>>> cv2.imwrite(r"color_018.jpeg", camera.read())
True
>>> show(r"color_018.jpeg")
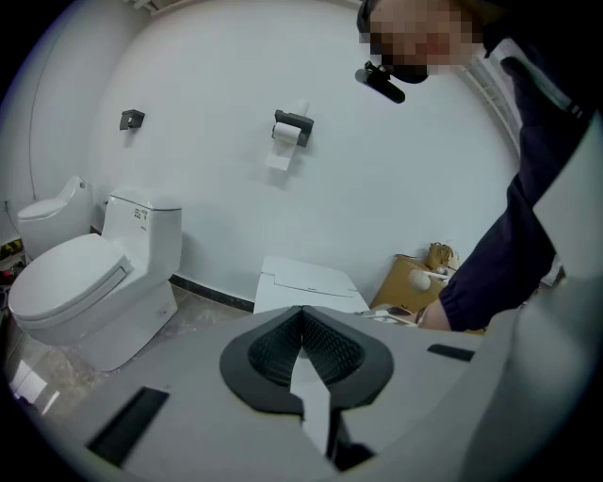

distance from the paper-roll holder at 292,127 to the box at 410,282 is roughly 84 centimeters
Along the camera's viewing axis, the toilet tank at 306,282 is 50 centimeters out.
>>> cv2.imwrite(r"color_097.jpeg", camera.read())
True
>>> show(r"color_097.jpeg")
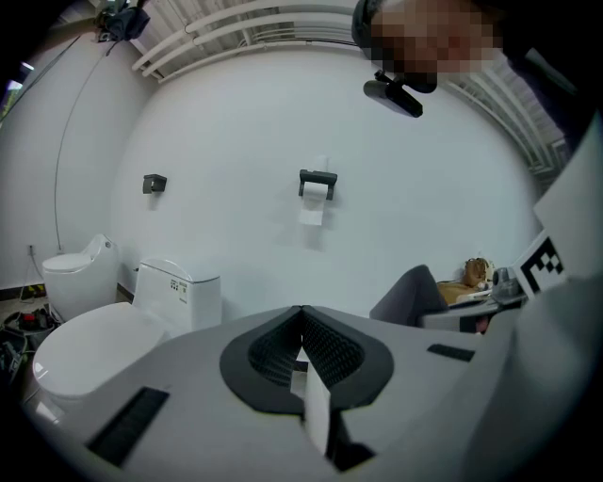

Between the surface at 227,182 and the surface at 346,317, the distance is 83 centimeters.
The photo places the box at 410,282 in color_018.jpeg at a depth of 54 centimeters.
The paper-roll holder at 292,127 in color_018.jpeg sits 48 centimeters from the camera.
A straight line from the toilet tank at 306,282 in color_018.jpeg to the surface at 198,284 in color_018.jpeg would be 74 centimeters long.
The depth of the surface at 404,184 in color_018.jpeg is 66 centimeters.
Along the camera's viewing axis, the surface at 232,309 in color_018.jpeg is 81 centimeters out.
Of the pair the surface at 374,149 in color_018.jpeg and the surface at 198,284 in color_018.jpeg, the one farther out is the surface at 198,284 in color_018.jpeg.
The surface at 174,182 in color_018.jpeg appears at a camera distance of 60 centimeters.
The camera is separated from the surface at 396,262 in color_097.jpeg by 65 centimeters.
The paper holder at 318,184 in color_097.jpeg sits 57 centimeters from the camera.
